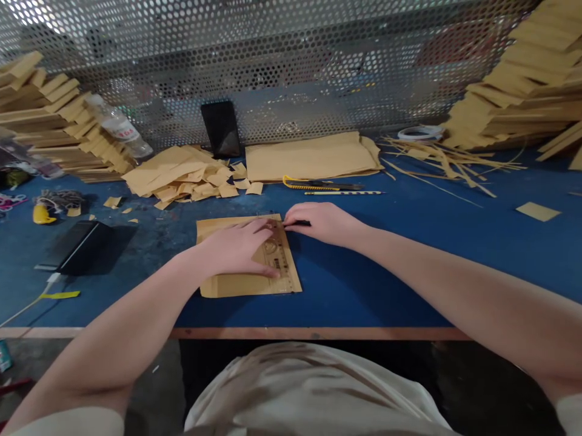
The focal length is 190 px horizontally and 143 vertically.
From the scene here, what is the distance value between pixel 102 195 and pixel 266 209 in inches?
17.80

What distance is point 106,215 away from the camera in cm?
36.8

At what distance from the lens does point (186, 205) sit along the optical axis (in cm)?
40.0

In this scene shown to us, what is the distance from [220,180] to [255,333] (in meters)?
0.390

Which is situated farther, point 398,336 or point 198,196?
point 198,196

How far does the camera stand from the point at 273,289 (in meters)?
0.289

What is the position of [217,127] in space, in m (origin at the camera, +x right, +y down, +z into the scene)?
(-0.180, -0.299, 0.457)

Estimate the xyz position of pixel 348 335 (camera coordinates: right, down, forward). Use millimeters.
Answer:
(71, 199, 269)

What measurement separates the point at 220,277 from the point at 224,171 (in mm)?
328

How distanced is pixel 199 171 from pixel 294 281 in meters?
0.376

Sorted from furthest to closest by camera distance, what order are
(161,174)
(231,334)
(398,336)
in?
(161,174) > (398,336) > (231,334)

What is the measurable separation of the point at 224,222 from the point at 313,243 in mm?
166

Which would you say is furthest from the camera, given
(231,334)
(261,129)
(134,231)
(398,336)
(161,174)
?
(261,129)

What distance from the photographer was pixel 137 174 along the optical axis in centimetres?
41.0

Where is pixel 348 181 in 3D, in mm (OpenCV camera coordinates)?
(119, -104, 461)

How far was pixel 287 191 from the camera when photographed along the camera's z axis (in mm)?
439

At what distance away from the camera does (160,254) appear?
0.314 meters

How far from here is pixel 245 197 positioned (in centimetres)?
42.3

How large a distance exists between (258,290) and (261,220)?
0.493 ft

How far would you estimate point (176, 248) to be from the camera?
32.6 centimetres

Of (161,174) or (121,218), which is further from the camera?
(161,174)

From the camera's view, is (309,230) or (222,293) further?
(309,230)

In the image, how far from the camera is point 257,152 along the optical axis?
524 millimetres
